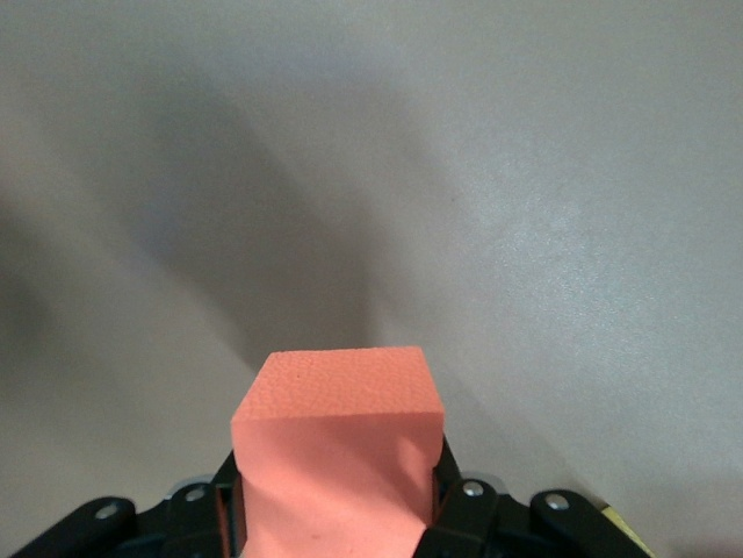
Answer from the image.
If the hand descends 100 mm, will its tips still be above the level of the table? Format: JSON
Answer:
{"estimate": false}
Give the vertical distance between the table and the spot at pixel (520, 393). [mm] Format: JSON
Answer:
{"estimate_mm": 0}
